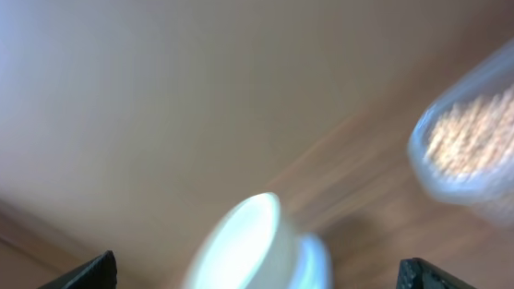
i need the depth for the container at (511, 192)
Its depth is about 203 mm.
am i left of the container at (511, 192)
yes
